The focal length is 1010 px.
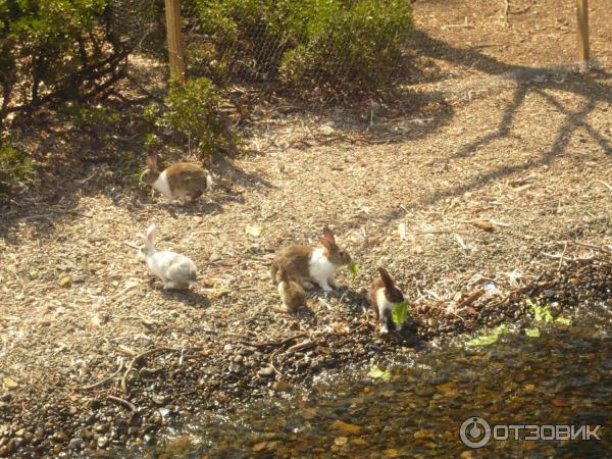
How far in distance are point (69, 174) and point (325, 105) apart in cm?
287

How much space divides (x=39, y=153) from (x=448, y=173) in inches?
147

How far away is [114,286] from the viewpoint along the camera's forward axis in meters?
7.53

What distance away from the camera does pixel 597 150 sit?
962 centimetres

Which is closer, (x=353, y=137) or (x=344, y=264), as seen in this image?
(x=344, y=264)

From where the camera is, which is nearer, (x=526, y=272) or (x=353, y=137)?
(x=526, y=272)

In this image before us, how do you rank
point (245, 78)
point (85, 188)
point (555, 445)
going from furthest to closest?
point (245, 78)
point (85, 188)
point (555, 445)

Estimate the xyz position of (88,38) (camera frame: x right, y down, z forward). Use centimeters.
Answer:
(-206, -181, 954)

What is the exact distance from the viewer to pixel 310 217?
8422 mm

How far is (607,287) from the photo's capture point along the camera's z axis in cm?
781

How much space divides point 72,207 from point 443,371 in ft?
11.7

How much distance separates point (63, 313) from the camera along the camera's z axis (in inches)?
282

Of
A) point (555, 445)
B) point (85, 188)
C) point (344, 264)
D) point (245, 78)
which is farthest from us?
point (245, 78)

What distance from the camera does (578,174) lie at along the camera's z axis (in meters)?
9.15

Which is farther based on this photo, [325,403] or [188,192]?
[188,192]

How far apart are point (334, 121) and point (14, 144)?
125 inches

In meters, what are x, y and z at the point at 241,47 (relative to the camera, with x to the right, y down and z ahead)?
(-0.67, -1.90, 10.52)

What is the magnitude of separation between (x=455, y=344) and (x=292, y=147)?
3.29 meters

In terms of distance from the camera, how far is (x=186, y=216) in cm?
849

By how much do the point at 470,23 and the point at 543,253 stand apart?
5.69 meters

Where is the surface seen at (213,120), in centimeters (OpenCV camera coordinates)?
(-87, -102, 948)

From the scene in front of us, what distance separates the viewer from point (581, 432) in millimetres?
6016

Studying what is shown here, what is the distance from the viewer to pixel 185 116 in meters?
9.23
